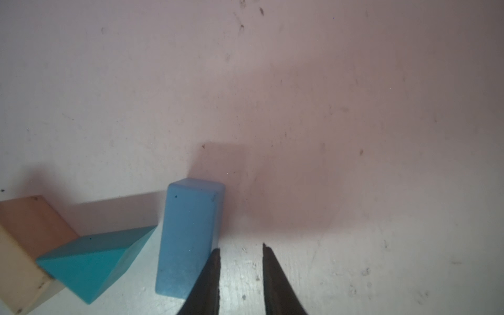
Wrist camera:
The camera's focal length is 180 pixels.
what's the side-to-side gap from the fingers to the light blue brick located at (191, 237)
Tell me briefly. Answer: Approximately 2.9 cm left.
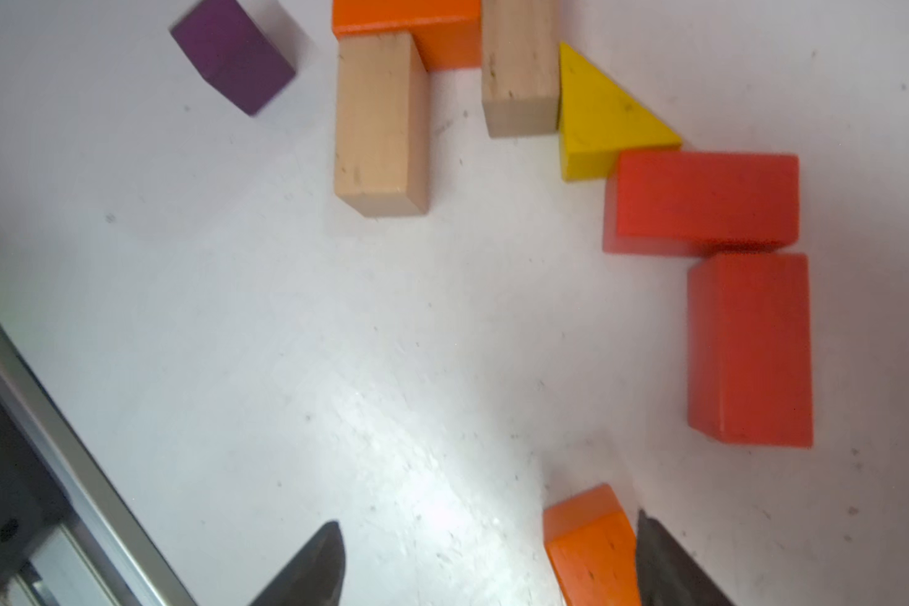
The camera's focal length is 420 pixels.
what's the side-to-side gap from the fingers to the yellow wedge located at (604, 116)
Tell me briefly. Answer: Approximately 3.7 cm right.
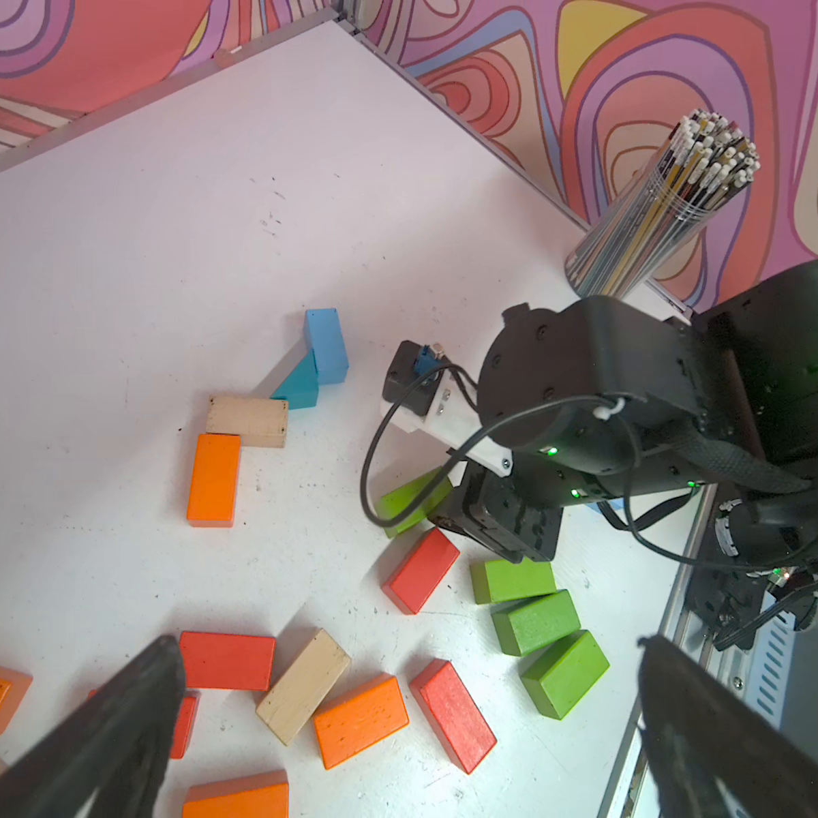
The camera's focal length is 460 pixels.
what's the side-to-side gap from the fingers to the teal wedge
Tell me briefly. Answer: Approximately 8.7 cm left.
